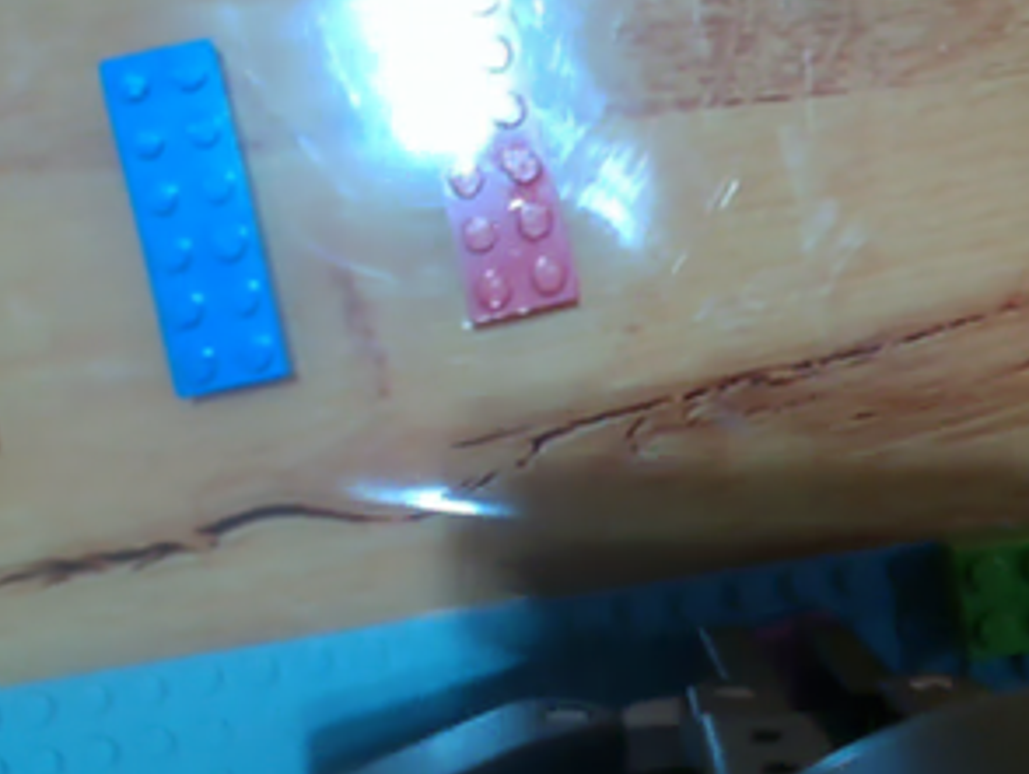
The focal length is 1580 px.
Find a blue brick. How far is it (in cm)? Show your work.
Position in the image: (211, 285)
Opposite edges: (155, 49), (236, 386)
Size in the image = sqrt((236 - 155)^2 + (386 - 49)^2) = 347 px
Actual size: about 4.8 cm
Distance = focal length * actual size / size in the image = 1580 * 4.8 / 347 = 21.9 cm
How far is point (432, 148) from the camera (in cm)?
23.0
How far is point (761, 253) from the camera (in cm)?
23.3
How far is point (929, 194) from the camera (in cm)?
23.3
